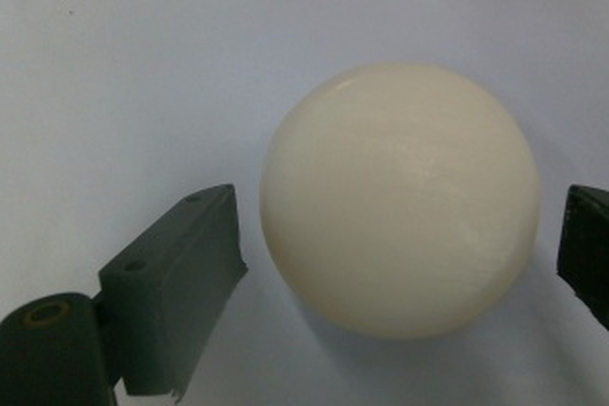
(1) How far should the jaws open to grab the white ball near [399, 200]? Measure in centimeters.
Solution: Maybe 6.4 cm.
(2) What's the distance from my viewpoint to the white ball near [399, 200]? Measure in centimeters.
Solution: The white ball near [399, 200] sits about 9.0 cm away.
